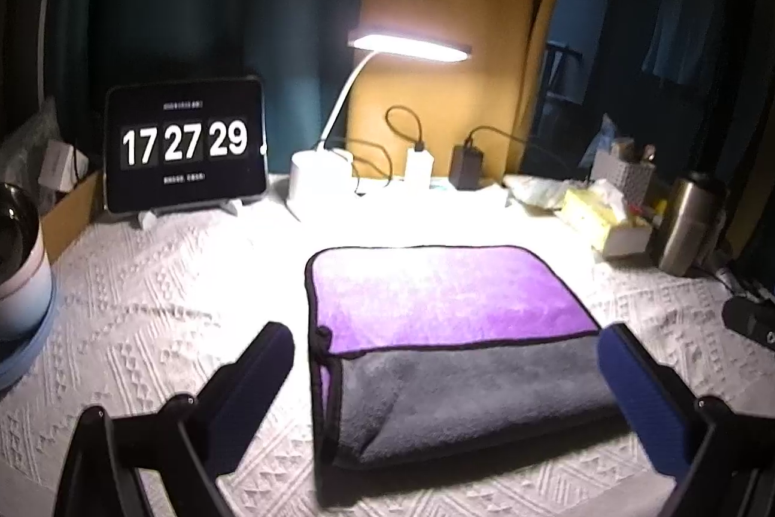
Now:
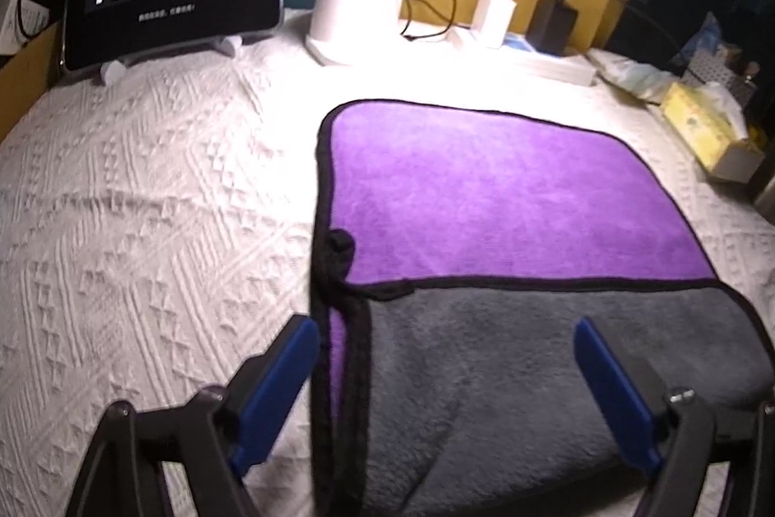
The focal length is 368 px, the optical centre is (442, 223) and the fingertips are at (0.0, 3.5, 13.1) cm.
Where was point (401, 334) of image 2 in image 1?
[358, 372]
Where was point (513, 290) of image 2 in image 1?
[426, 351]
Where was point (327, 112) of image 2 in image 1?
[308, 258]
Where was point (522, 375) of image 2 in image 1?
[432, 392]
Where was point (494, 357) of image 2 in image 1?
[413, 384]
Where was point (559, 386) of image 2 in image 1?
[455, 398]
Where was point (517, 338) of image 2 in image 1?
[429, 374]
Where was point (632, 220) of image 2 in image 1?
[522, 302]
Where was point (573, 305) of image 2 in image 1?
[467, 357]
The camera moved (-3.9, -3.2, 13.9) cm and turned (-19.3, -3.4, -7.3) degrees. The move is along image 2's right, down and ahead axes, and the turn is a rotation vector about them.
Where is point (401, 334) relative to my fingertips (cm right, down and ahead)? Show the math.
Same point in image 1: (358, 372)
Lens distortion: too large to triangulate
Estimated depth ≈ 14.6 cm
Right of the camera ≈ -1.7 cm
Down from the camera ≈ 4.6 cm
Offset = (right, down, depth) - fingertips = (-1.7, 4.6, 14.6) - (0.0, 3.5, 13.1) = (-1.7, 1.1, 1.5) cm
Between the fingers? maybe
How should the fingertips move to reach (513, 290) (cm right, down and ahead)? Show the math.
Same point in image 1: (426, 351)
Lens distortion: too large to triangulate
Estimated depth ≈ 18.3 cm
Right of the camera ≈ 3.6 cm
Down from the camera ≈ 3.5 cm
Offset = (right, down, depth) - fingertips = (3.6, 3.5, 18.3) - (0.0, 3.5, 13.1) = (3.6, 0.0, 5.2) cm
Between the fingers? no
